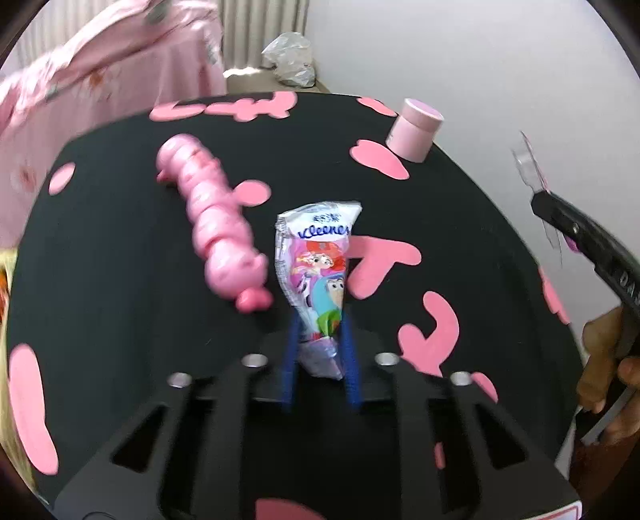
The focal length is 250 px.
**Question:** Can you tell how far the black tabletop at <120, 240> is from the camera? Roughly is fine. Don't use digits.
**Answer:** thirteen centimetres

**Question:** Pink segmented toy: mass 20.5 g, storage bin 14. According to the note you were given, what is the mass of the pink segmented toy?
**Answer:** 20.5 g

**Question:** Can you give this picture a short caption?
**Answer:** Items on a pink-patterned black table

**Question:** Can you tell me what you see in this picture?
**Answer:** A black round tabletop with pink shapes holds a pink segmented toy and a small pink container, with a cartoon-printed Kleenex pack at the gripper, while a hand holds a dark tool on the right and pink fabric and a plastic bag are in the background.

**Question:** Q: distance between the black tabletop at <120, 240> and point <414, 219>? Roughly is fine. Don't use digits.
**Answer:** twenty-three centimetres

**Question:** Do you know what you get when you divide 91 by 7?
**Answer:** 13

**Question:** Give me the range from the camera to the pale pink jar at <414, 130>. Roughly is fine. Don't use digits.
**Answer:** twenty-four centimetres

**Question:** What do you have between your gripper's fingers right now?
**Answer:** A Kleenex tissue pack

